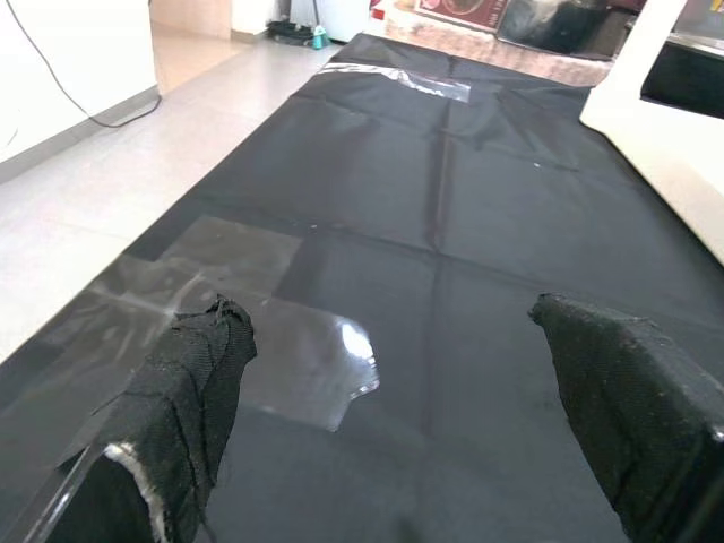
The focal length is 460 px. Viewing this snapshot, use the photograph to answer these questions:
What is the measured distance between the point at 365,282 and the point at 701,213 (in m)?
0.29

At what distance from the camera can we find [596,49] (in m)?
0.97

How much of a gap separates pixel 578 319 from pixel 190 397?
70mm

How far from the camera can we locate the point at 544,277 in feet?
0.92

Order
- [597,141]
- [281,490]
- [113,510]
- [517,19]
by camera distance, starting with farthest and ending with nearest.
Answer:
[517,19] → [597,141] → [281,490] → [113,510]

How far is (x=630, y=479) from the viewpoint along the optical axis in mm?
71

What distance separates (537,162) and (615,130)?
0.16m

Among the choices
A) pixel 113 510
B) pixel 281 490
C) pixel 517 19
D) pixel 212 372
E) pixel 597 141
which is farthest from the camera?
pixel 517 19

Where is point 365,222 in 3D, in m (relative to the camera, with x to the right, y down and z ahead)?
(-0.001, -0.031, 0.287)

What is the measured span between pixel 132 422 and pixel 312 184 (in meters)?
0.26

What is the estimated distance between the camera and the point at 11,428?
0.15 m

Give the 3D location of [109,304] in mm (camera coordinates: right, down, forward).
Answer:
(-112, 14, 200)

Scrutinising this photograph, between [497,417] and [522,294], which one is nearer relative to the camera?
[497,417]

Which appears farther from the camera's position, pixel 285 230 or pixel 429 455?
pixel 285 230

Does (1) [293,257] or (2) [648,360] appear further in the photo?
(1) [293,257]

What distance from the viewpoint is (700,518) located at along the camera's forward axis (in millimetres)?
60

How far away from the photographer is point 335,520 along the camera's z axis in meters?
0.15

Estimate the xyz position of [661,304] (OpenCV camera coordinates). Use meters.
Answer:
(0.179, 0.019, 0.281)

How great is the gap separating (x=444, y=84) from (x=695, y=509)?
1.824 ft

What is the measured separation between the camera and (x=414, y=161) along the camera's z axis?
369mm

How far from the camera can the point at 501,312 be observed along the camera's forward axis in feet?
0.80

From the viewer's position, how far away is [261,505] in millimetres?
147

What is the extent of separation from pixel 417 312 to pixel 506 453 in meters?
0.08
